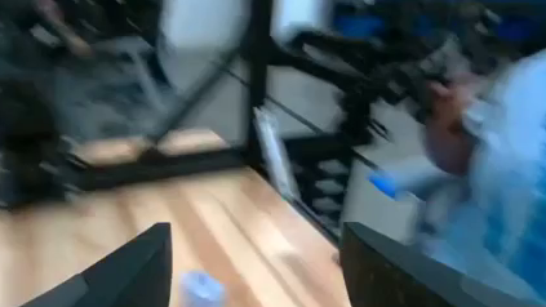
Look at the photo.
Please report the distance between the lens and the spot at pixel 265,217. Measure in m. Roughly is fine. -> 0.61 meters
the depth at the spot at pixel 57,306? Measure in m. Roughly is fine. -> 0.06 meters
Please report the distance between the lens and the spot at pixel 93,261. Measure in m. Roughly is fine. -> 0.48 meters
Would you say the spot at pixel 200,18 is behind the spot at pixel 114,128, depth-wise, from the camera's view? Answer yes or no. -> yes
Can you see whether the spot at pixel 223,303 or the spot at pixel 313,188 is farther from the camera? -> the spot at pixel 313,188
